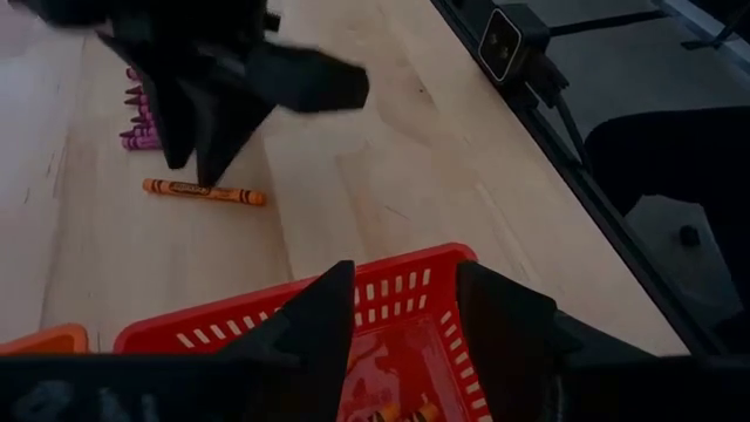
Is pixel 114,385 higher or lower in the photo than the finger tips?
Lower
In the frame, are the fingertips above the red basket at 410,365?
Yes
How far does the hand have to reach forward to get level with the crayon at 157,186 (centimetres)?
~15.0cm
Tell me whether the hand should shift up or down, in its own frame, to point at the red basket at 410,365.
Down
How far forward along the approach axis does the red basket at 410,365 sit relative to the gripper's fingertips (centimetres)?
~6.4cm
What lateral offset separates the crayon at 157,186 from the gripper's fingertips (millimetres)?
Left 160mm
